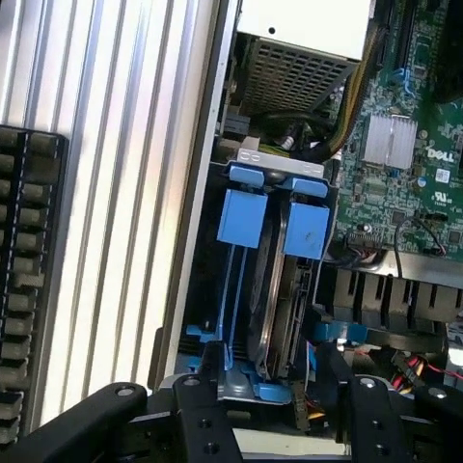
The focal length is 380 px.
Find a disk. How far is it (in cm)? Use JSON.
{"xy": [274, 297], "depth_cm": 20.0}
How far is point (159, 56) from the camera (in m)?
0.34
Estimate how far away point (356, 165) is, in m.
0.34
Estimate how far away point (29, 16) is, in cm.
32.4
